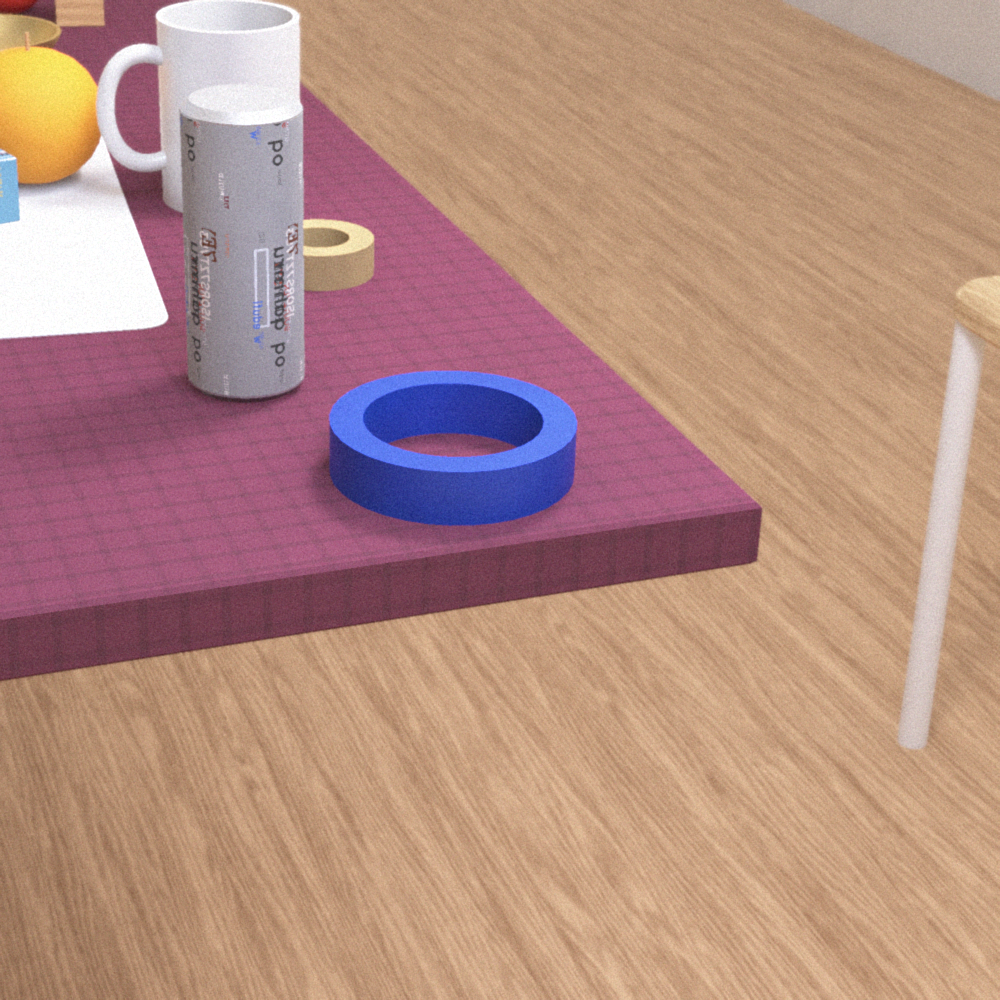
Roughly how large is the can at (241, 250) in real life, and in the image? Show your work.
Actual span: about 14.0 cm
Edge pixels: (240, 84), (243, 402)
Span in the image = sqrt((243 - 240)^2 + (402 - 84)^2) = 318 px
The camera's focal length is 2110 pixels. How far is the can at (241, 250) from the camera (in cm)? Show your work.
Depth = focal length * actual span / span in the image = 2110 * 14.0 / 318 = 92.9 cm
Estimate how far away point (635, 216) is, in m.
3.407
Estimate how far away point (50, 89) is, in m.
1.177
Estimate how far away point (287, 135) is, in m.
0.904
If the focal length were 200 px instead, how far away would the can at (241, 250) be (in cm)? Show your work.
Depth = focal length * actual span / span in the image = 200 * 14.0 / 318 = 8.8 cm
